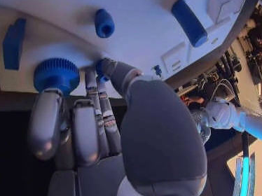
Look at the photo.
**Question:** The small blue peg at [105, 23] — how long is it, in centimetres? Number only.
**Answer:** 1.8

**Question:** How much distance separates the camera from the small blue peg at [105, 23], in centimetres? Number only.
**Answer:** 5.2

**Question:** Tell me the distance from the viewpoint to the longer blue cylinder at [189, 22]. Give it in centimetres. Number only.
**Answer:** 5.8

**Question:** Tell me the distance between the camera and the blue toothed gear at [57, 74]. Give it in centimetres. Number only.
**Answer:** 8.3

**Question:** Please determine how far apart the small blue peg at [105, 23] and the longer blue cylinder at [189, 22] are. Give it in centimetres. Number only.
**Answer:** 6.8

